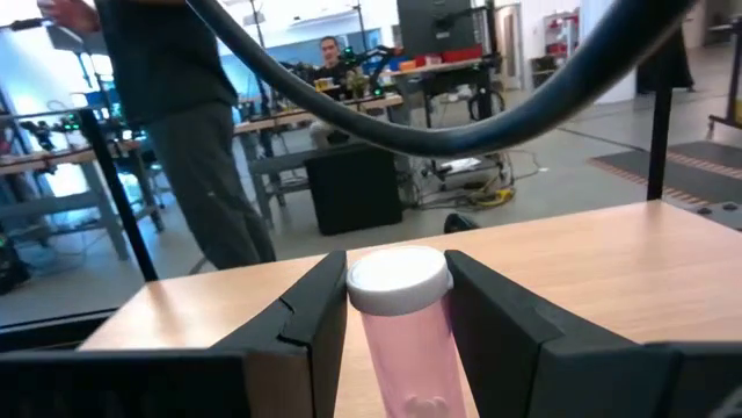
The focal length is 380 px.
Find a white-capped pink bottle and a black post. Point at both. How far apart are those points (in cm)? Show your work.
White-capped pink bottle: at (400, 283), depth ≈ 9.2 cm
Black post: at (88, 123), depth ≈ 24.2 cm
Offset across the image ≈ 20.3 cm
Depth offset = 24.2 - 9.2 = 15.0 cm
Straight-line distance = √(offset across the image² + depth offset²) = √(20.3² + 15.0²) = 25.2 cm
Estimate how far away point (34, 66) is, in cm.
297.9
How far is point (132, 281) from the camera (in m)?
2.29
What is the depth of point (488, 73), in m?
3.09
